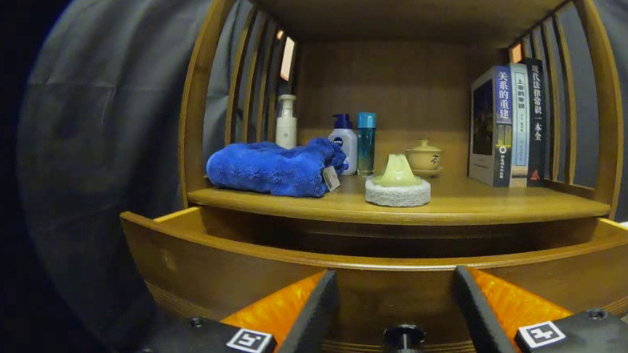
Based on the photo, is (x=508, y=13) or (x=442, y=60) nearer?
(x=508, y=13)

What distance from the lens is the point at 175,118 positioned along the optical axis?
2.840 feet

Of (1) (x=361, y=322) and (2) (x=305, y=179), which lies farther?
(2) (x=305, y=179)

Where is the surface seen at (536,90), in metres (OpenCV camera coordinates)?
(0.370, -0.176, 0.308)

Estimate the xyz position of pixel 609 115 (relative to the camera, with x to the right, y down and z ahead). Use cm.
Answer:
(34.3, -8.6, 15.1)

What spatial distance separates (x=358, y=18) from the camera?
0.45m

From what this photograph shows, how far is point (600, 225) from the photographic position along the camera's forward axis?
16.3 cm

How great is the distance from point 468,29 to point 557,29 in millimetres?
204

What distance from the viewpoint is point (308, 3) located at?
1.296 ft

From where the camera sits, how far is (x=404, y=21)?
0.43 metres

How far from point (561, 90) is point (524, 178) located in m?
0.20

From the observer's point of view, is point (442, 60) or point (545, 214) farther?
point (442, 60)

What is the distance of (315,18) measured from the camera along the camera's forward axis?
456mm

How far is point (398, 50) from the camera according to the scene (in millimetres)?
544

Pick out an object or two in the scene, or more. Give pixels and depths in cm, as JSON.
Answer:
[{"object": "lidded tea cup", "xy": [424, 155], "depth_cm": 47.1}, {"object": "crumpled blue towel", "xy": [273, 167], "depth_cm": 31.6}, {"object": "countertop", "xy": [500, 206], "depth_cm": 23.8}]

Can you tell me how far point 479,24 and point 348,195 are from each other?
0.47 meters

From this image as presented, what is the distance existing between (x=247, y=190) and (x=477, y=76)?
22.49 inches

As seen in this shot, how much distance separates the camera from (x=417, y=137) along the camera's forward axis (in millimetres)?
555
